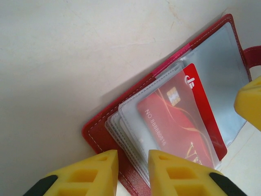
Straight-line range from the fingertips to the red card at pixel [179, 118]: 4 centimeters.
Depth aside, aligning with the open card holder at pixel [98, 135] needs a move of 2 centimeters to the left and 1 centimeter up.
